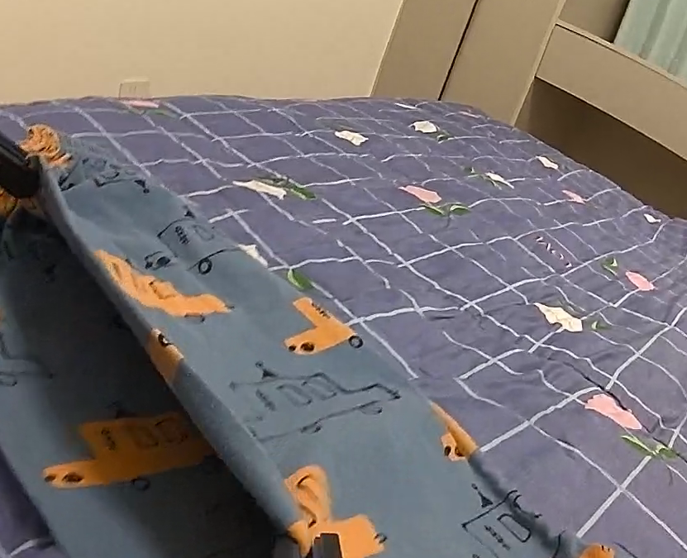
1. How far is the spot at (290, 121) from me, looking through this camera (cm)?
77.8
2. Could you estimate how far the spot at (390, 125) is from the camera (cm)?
93.9
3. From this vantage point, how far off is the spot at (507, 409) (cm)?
35.2
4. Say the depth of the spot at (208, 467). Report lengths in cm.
23.5
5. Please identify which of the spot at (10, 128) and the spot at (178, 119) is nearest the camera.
spot at (10, 128)
